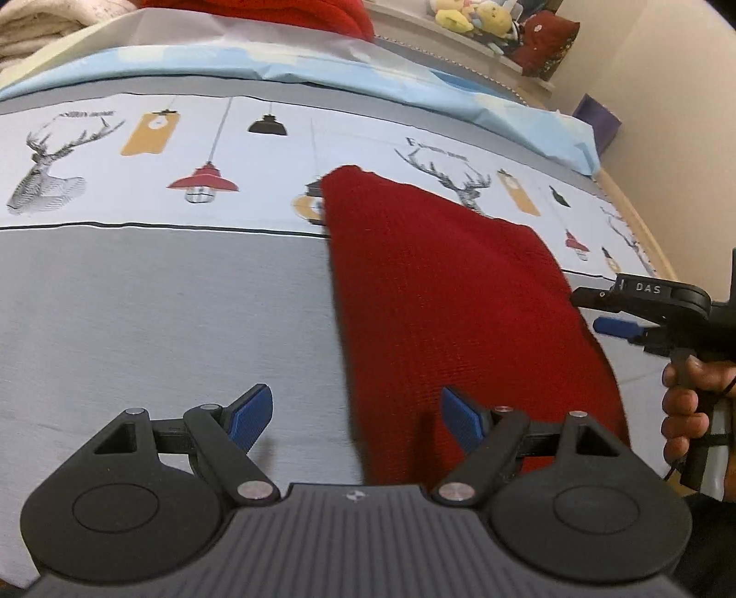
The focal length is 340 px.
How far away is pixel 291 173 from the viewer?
0.38 metres

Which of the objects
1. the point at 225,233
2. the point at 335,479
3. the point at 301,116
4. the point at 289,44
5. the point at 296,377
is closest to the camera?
the point at 335,479

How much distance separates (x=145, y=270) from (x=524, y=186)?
0.65m

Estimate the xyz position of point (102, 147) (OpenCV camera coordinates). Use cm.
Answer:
(-33.0, -20.8, 30.7)

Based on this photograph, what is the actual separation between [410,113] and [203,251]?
522mm

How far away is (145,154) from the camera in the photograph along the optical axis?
12.69 inches

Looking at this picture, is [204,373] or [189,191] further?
[189,191]

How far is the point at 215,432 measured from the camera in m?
0.08

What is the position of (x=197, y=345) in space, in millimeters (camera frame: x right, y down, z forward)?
(-122, 27, 235)

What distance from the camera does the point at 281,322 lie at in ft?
0.88

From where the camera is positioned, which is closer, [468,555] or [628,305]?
[468,555]

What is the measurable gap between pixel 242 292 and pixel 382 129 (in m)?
0.40

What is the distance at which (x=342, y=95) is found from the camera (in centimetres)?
55.6

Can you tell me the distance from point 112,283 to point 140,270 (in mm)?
29

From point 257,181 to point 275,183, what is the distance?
2.1cm

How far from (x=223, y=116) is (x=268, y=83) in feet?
0.55

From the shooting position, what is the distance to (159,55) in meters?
0.45

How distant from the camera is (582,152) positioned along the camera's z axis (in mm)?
800

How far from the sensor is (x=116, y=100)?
366 millimetres

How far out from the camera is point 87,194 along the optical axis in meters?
0.27

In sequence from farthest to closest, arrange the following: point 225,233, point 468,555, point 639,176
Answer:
point 639,176 > point 225,233 > point 468,555

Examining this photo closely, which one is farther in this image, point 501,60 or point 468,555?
point 501,60

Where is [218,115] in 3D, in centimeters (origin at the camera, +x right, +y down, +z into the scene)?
(-20.6, -28.4, 40.8)
